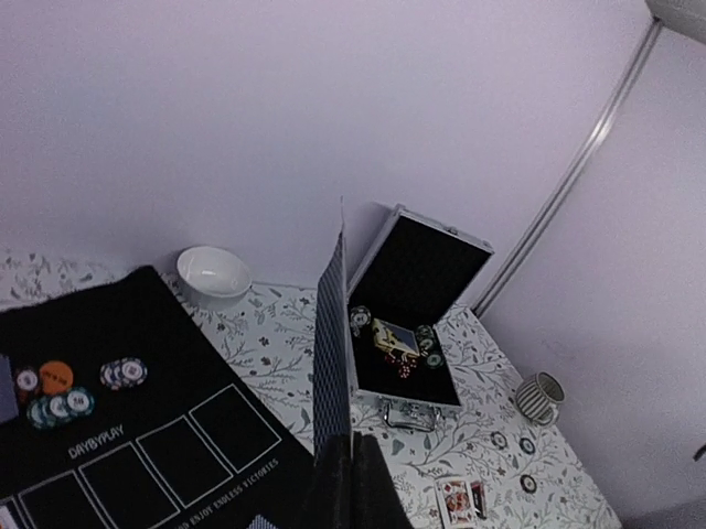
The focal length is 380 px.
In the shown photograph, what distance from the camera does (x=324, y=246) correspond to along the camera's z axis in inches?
26.86

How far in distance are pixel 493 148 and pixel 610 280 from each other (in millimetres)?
406

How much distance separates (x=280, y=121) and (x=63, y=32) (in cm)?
33.1

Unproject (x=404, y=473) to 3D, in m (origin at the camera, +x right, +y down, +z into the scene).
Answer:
(0.077, 0.302, 0.470)

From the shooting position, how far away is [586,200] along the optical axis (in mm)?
781

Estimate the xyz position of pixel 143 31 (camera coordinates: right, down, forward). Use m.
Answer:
(-0.253, -0.281, 0.356)

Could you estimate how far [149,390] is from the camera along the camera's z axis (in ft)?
1.31

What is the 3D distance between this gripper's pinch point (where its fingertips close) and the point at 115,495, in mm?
355

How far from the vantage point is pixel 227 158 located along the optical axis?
0.51 m

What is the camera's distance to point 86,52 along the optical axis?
33.7 centimetres

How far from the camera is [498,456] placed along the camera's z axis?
0.56 m

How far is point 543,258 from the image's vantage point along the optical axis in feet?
2.86

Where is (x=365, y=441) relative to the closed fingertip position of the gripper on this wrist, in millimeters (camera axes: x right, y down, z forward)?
(4, -7, -8)

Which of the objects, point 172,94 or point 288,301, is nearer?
point 172,94

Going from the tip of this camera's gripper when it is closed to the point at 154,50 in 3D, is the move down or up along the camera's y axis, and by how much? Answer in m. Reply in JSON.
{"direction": "up", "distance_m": 0.314}

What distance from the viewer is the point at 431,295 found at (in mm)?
702

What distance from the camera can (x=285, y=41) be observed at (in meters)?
0.44

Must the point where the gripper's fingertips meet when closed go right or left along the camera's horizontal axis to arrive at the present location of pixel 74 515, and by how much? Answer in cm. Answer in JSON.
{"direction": "left", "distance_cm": 26.8}

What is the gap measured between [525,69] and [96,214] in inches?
30.34

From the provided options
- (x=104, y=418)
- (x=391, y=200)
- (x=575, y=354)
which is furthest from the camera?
(x=575, y=354)

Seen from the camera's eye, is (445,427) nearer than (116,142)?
No

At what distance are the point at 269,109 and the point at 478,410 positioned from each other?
0.63 metres

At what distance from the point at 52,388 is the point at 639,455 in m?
1.03

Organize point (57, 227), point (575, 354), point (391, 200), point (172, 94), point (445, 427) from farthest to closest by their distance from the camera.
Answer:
1. point (575, 354)
2. point (391, 200)
3. point (445, 427)
4. point (57, 227)
5. point (172, 94)

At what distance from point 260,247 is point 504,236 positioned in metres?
0.58

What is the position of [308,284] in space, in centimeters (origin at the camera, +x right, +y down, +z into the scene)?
(-8.1, 4.9, 72.6)

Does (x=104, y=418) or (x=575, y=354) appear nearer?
(x=104, y=418)
